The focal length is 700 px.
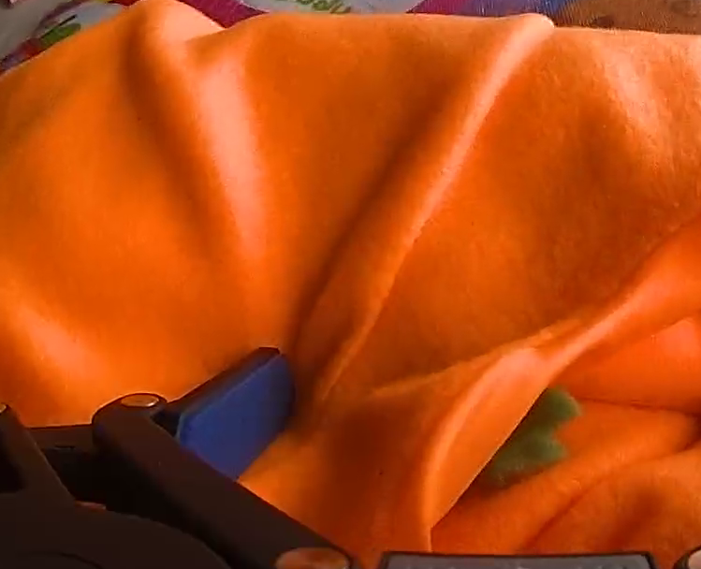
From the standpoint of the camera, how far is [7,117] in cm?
19.5

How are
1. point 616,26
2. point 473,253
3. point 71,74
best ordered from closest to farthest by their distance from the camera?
point 473,253 < point 71,74 < point 616,26

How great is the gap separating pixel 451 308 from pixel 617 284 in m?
0.03

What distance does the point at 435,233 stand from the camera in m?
0.14

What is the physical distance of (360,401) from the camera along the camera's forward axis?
0.13 metres

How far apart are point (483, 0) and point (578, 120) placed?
190 millimetres

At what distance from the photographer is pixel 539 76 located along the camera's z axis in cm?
14.5

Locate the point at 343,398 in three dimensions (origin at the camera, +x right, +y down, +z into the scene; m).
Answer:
(-0.002, 0.022, 0.132)

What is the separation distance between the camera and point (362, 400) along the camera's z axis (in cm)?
12.8

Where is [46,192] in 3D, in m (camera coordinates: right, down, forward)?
(-0.077, -0.020, 0.163)

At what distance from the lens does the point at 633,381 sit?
11.8 centimetres

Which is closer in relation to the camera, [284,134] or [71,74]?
[284,134]

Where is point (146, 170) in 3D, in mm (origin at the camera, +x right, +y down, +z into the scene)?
(-50, -26, 164)

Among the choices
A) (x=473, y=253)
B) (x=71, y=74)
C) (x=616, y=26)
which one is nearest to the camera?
(x=473, y=253)

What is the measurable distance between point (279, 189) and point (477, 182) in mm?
45

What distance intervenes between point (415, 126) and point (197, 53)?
0.07 metres

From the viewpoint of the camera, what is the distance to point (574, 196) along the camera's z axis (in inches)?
5.32

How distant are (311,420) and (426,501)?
0.03 metres

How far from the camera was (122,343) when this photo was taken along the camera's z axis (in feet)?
0.50

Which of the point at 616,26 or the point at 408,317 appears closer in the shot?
the point at 408,317

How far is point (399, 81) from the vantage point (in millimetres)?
158

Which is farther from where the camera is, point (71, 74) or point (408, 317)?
point (71, 74)

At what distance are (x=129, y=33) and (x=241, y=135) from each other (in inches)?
2.47
